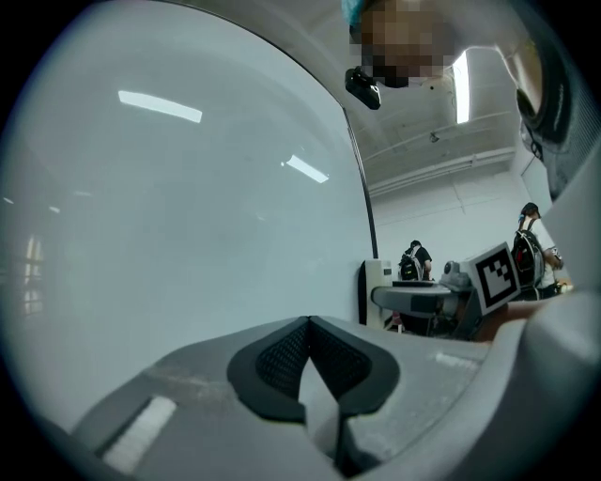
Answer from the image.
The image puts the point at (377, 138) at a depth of 6.0 ft.
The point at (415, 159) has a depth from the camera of 6.5 ft.
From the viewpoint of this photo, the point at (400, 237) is 8.1 ft away.
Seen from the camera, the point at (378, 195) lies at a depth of 9.0 ft.
